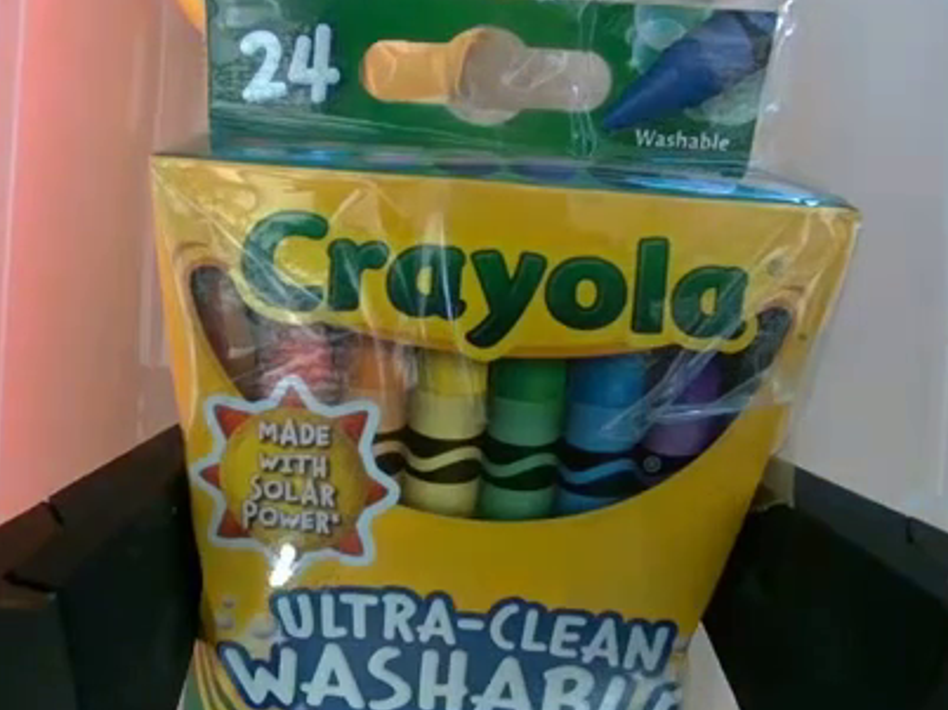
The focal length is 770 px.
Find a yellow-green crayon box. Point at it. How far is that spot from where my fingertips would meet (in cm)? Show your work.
Where the fingertips would meet: pixel (455, 457), depth ≈ 11.0 cm
Yellow-green crayon box: pixel (496, 314), depth ≈ 7.0 cm
Ahead = object depth - fingertip depth = 7.0 - 11.0 = -4.0 cm
Right of the fingertips ≈ 0.0 cm
Down from the fingertips ≈ -2.0 cm
Total distance = √(ahead² + right² + down²) = √((-4.0)² + 0.0² + (-2.0)²) = 4.5 cm
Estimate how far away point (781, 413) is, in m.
0.074
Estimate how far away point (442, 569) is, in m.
0.076
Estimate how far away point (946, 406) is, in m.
0.134
